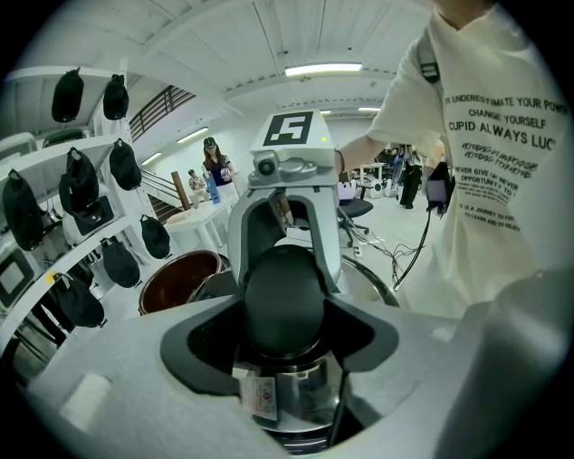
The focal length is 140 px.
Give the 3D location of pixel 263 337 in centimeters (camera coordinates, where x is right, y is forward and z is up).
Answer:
(-1.6, 7.7, -7.2)

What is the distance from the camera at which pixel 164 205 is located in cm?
320.3

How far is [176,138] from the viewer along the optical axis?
10.511ft

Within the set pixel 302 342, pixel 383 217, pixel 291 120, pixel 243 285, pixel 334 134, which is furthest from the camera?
pixel 334 134

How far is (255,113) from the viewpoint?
3.163m

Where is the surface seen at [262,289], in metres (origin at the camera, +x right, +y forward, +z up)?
(-0.019, 0.099, -0.046)

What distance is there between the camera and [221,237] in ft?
6.990

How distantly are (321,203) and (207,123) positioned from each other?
504.4 cm

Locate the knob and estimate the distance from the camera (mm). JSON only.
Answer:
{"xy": [283, 298], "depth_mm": 93}

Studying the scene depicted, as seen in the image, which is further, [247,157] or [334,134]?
[334,134]

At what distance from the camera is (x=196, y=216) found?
3.808 ft

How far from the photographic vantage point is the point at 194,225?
106.6 cm

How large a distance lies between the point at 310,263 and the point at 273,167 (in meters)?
0.102

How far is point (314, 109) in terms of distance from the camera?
0.127m

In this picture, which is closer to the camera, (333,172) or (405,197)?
(333,172)

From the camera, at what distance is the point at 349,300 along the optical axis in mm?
88

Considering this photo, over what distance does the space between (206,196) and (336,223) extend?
4468 mm

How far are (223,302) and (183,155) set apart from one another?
5334mm
